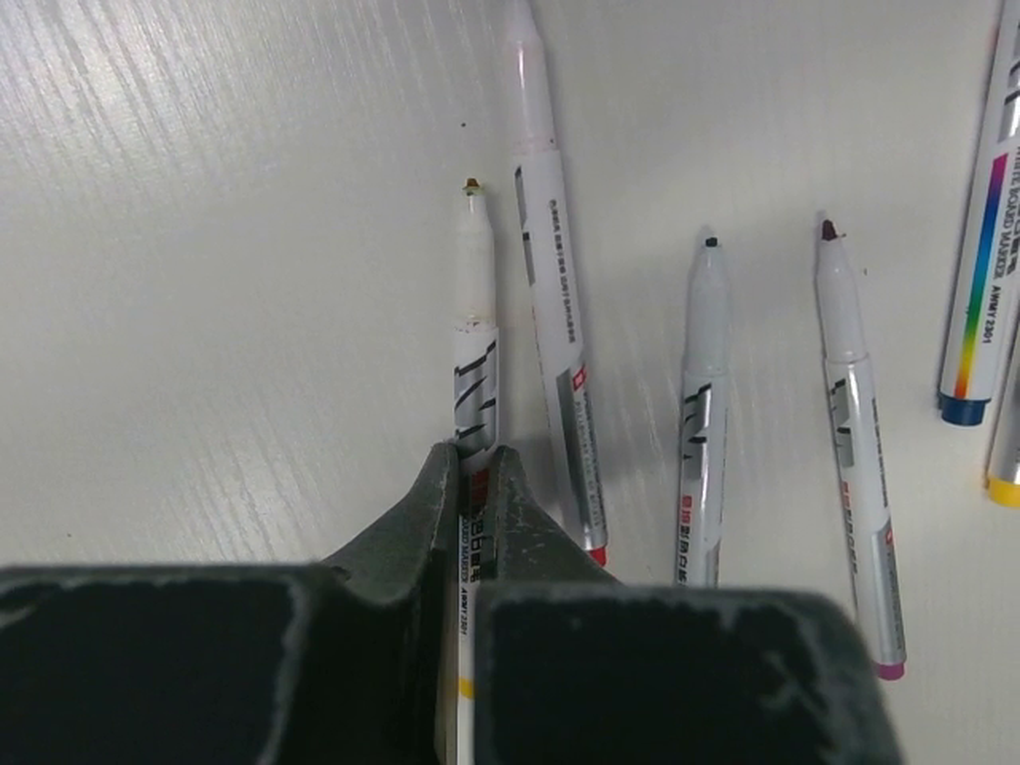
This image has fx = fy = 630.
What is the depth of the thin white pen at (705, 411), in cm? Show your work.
Real size ≈ 1.0 cm
Edge pixels: (683, 410), (727, 412)
Apparent size = sqrt((727 - 683)^2 + (412 - 410)^2) = 44 px
Distance from the camera = focal length * real size / apparent size = 630 * 1.0 / 44 = 14.3 cm
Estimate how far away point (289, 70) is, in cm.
12.1
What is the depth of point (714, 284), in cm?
14.0
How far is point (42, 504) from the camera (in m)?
0.143
